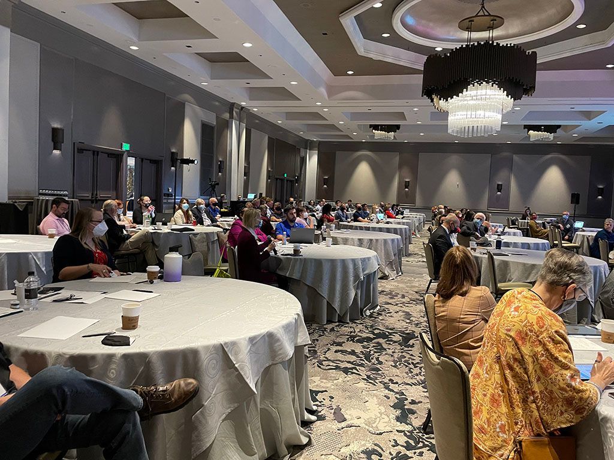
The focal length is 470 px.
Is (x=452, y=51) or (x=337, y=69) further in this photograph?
(x=337, y=69)

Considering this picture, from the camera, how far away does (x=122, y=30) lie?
9195mm

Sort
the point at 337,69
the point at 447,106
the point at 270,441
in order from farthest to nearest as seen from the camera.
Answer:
the point at 337,69, the point at 447,106, the point at 270,441

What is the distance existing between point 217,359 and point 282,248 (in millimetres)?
3841

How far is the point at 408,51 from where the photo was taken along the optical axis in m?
11.3

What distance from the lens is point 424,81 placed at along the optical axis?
317 inches

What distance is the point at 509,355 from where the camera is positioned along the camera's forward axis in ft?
5.97

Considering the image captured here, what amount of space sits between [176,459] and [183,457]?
0.03 meters

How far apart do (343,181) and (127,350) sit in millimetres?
25075

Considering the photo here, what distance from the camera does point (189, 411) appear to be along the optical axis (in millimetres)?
2191

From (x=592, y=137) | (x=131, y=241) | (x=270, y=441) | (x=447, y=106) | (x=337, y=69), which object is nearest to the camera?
(x=270, y=441)

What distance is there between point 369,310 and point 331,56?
7.55 metres

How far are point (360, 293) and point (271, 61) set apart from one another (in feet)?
21.0

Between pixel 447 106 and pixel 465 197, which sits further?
pixel 465 197

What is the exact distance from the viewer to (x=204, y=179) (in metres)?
14.8

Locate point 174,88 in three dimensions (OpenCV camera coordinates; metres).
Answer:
(-3.57, -3.81, 12.79)

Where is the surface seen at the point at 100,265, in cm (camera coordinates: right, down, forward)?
(-158, 27, 363)

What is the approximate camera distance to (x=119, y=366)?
2.01 meters

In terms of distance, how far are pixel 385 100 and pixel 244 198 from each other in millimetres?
6780

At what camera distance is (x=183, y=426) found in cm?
220

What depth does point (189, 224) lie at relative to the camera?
375 inches

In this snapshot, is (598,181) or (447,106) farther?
(598,181)

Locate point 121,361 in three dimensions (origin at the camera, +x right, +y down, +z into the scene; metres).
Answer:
(-0.79, 0.56, 2.02)
